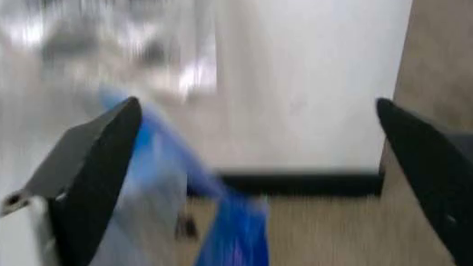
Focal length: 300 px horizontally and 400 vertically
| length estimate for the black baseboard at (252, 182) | 31.0cm. |
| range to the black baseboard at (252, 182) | 56.9cm. |
